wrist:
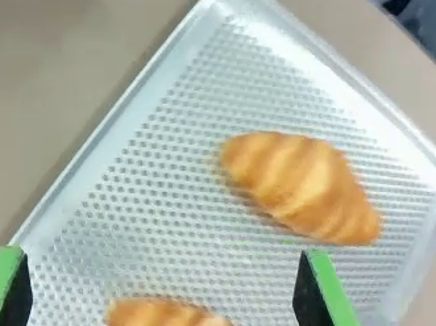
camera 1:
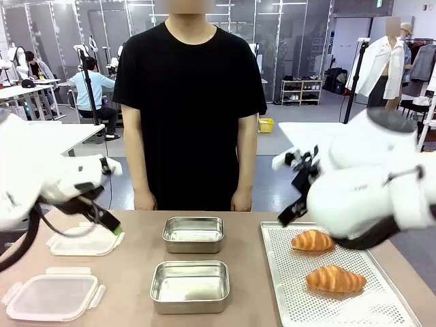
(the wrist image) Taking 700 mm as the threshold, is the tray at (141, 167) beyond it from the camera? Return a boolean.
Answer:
false
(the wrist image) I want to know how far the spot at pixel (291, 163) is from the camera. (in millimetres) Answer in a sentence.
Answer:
The spot at pixel (291, 163) lies at roughly 336 mm from the camera.
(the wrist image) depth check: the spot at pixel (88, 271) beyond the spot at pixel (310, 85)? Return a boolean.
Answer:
false
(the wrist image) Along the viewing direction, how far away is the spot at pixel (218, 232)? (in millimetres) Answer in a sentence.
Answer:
The spot at pixel (218, 232) appears at a camera distance of 363 mm.
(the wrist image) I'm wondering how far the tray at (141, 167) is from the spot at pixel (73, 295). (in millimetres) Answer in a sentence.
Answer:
The segment joining the spot at pixel (73, 295) and the tray at (141, 167) has a length of 108 mm.
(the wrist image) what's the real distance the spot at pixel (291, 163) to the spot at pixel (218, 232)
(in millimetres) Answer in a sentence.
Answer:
As the crow flies, the spot at pixel (291, 163) to the spot at pixel (218, 232) is 78 mm.
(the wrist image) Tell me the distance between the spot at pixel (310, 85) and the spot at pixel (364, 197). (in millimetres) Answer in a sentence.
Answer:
The actual distance between the spot at pixel (310, 85) and the spot at pixel (364, 197) is close to 103 mm.
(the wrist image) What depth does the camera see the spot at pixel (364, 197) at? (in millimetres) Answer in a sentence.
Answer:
The image puts the spot at pixel (364, 197) at a depth of 363 mm.
